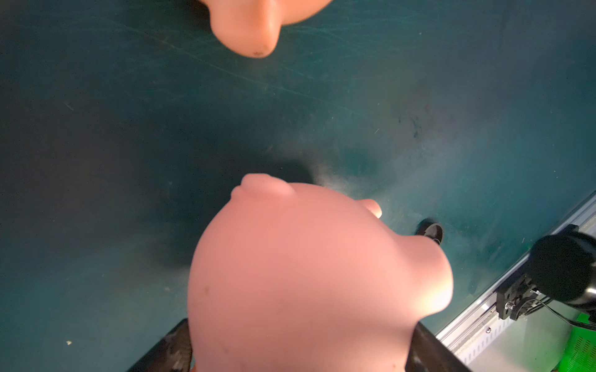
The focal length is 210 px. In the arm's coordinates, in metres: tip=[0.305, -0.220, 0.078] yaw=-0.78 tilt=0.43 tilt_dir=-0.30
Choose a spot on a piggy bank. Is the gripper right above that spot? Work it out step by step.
Piggy bank: at (247, 22)
Where the gripper would land: (262, 243)
Error right in the picture ≈ -0.011 m
Error up in the picture ≈ 0.110 m
Picture right, in the arm's axes = (cos(yaw), sin(yaw)) = (cos(-0.78), sin(-0.78)) = (0.711, -0.703)
Picture up, in the arm's axes = (-sin(yaw), cos(yaw)) = (0.703, 0.711)
Move = error right · picture right + error up · picture up = -0.011 · (0.711, -0.703) + 0.110 · (0.703, 0.711) = (0.070, 0.086) m
Goal = tip + move = (0.305, -0.220) + (0.070, 0.086) = (0.375, -0.134) m
Distance to move = √(0.070² + 0.086²) = 0.111 m
Lined up (within 0.02 m)? 0.111 ≥ 0.02, so no
